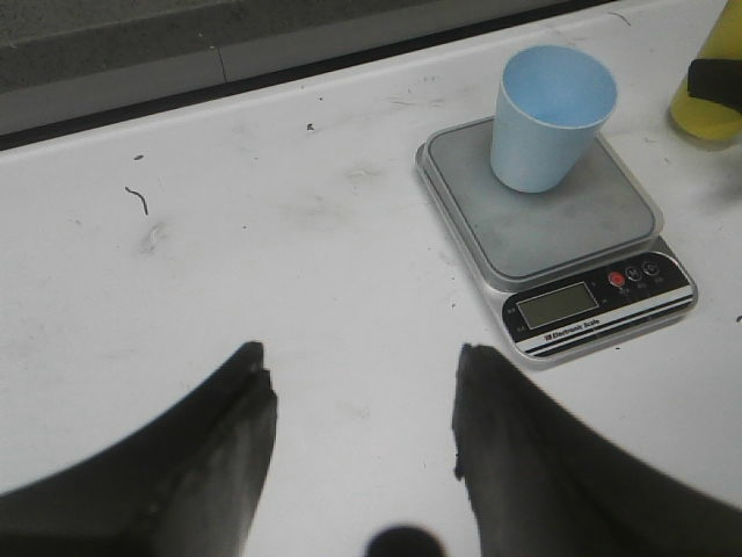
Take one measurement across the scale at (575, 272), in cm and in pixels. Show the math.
Actual size ≈ 14.6 cm
Opposite edges: (471, 269), (637, 184)
Size in pixels = √((637 − 471)² + (269 − 184)²) = 186 px
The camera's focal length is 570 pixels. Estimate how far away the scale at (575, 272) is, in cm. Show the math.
Depth = focal length × actual size / size in pixels = 570 × 14.6 / 186 = 44.7 cm
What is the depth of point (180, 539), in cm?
7.2
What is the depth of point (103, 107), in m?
0.495
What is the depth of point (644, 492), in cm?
7.1
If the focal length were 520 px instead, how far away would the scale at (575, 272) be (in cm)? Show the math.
Depth = focal length × actual size / size in pixels = 520 × 14.6 / 186 = 40.8 cm
